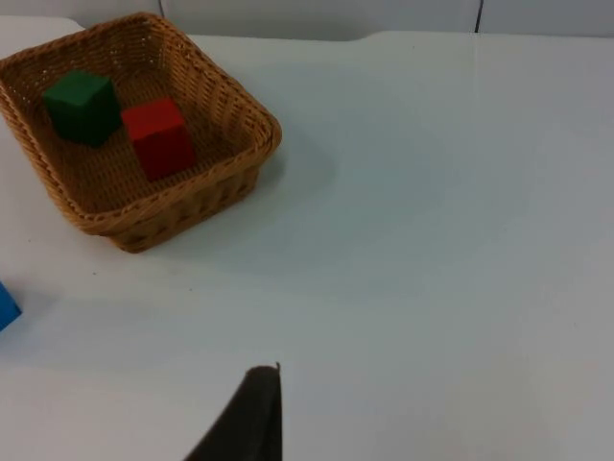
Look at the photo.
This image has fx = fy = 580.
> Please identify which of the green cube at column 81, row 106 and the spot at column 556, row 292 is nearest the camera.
Measured from the camera, the closer of the green cube at column 81, row 106 and the spot at column 556, row 292 is the spot at column 556, row 292.
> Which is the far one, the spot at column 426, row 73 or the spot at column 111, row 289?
Measured from the camera, the farther of the spot at column 426, row 73 and the spot at column 111, row 289 is the spot at column 426, row 73.
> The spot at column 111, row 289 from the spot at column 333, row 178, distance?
The distance from the spot at column 111, row 289 to the spot at column 333, row 178 is 226 mm.
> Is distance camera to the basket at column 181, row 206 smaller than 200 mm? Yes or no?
no
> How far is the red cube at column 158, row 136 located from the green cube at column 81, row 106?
The distance separating the red cube at column 158, row 136 and the green cube at column 81, row 106 is roughly 91 mm.
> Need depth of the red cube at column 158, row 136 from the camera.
Looking through the camera, the red cube at column 158, row 136 is about 523 mm away.
